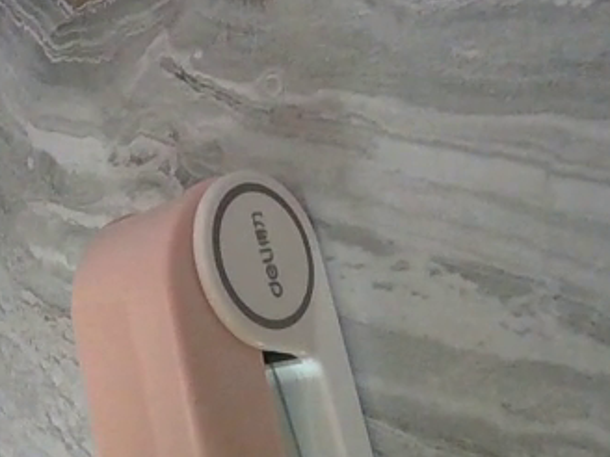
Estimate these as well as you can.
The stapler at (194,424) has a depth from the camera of 0.087 m.
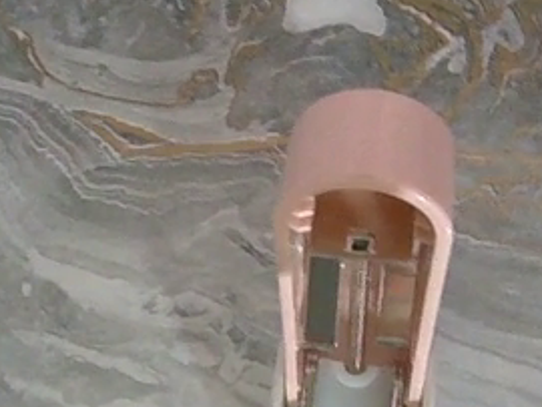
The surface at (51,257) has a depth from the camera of 0.167 m.
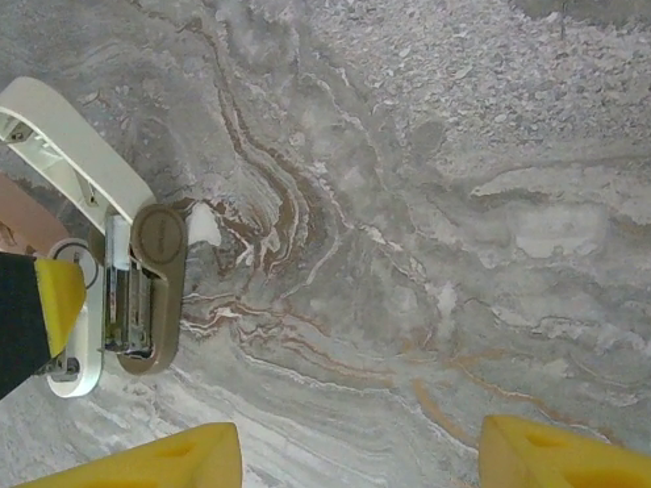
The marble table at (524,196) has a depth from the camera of 0.146 m.
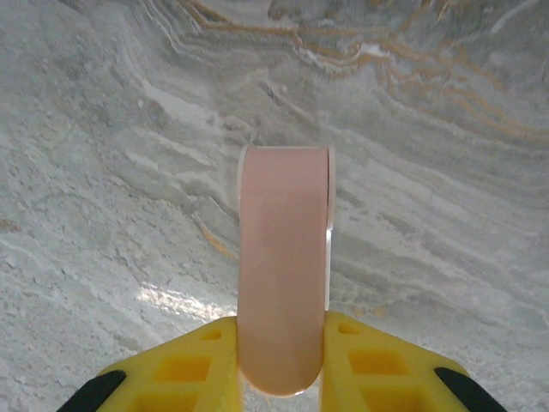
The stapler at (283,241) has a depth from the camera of 0.085 m.
